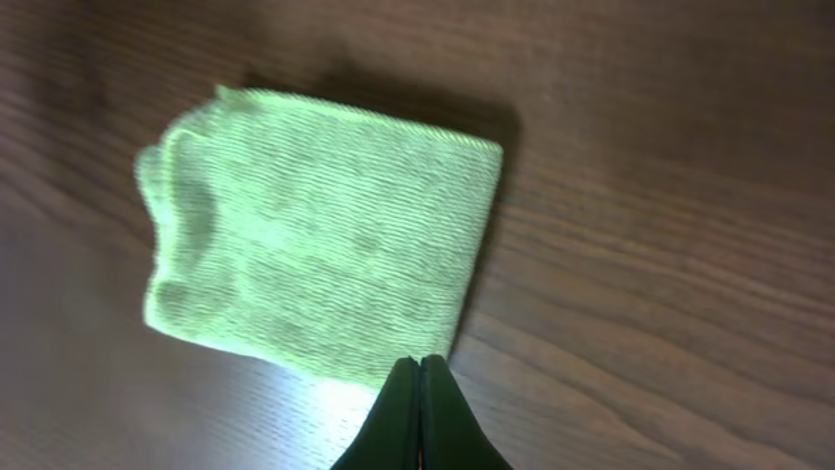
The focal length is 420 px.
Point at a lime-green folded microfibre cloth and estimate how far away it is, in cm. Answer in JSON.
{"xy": [320, 273], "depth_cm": 18.8}
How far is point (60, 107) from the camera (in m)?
0.252
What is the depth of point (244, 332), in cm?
19.7
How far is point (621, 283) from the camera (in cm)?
19.1
